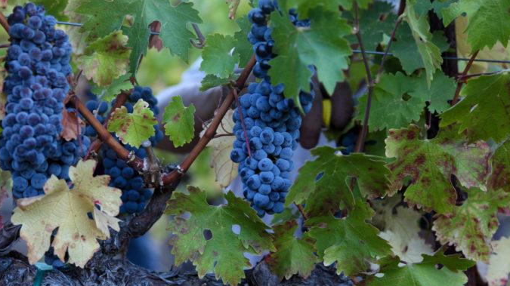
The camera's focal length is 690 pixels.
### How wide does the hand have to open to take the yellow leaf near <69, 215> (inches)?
about 3.7 inches

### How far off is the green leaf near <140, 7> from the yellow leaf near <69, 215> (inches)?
about 8.5 inches

